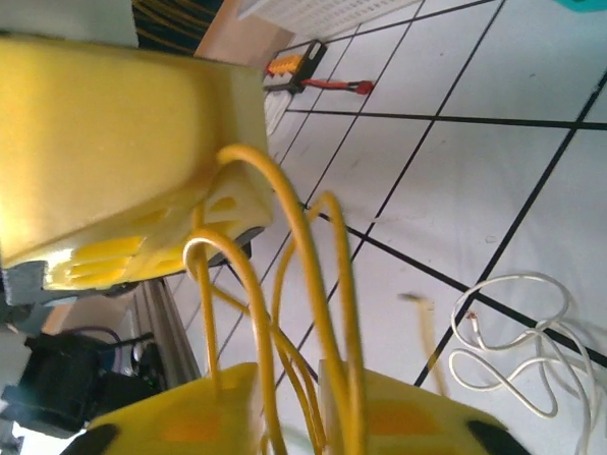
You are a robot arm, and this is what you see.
1. What is the forward (approach-axis) distance from the jaw tips to the white basket located at (314, 10)?
about 17.0 inches
2. What lateral offset do the fingertips have to make up to be aligned with the white basket located at (314, 10)?
right 1.3 inches
